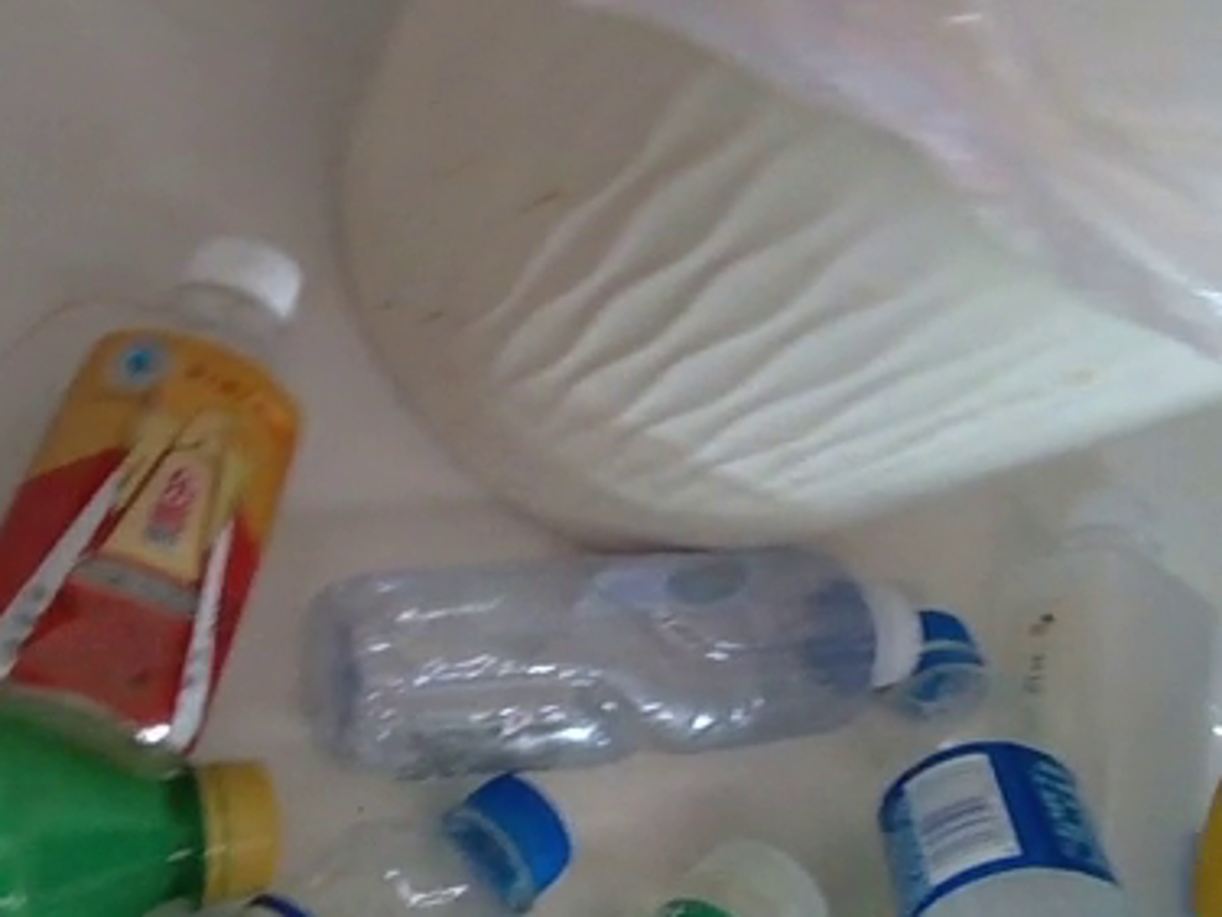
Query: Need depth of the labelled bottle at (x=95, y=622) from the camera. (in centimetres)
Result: ~27.1 centimetres
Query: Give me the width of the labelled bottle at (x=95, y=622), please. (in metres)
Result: ~0.055 metres
